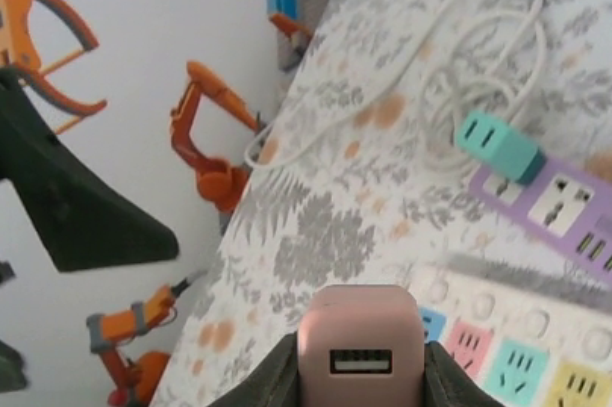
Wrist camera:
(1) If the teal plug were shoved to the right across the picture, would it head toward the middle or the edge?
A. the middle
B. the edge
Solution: B
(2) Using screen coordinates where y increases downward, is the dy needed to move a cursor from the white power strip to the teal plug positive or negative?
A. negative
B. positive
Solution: A
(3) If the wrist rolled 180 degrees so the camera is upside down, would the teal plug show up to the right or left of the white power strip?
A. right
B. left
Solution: A
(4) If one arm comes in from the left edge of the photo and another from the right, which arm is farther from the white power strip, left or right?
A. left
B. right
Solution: A
